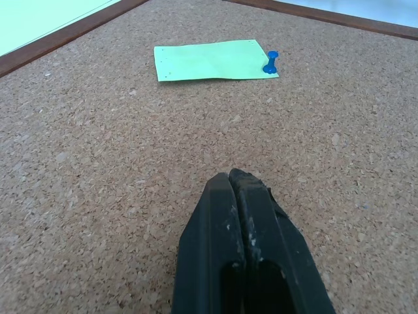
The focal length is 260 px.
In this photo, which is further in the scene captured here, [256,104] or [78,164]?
[256,104]

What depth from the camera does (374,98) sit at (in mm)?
148

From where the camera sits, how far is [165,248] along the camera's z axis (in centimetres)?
8.9

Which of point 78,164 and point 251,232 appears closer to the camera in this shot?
point 251,232

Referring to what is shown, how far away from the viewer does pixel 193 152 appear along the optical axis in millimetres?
118

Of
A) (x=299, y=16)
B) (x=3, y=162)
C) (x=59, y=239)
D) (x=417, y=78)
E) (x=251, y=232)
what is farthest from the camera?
(x=299, y=16)

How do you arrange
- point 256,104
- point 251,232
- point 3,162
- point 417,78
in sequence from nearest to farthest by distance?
point 251,232 → point 3,162 → point 256,104 → point 417,78

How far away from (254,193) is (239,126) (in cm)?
5.8

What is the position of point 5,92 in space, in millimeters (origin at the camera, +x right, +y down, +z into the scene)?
(-114, -37, 142)

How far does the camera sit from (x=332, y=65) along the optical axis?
169 mm

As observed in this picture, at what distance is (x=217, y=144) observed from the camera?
121 mm

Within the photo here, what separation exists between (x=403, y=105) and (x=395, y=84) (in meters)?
0.021

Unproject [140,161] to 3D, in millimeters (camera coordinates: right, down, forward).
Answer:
(-30, 2, 113)

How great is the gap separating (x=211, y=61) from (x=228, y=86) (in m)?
0.027

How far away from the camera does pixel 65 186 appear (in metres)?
0.104

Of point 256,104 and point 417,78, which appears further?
point 417,78

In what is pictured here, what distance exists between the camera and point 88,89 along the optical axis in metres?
0.146

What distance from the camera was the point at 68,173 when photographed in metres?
0.108

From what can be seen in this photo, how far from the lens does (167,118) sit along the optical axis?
132mm

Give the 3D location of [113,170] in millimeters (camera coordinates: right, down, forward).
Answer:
(-41, 5, 110)

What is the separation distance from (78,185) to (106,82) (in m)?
0.072

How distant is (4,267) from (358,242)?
0.122m

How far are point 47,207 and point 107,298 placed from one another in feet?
0.143
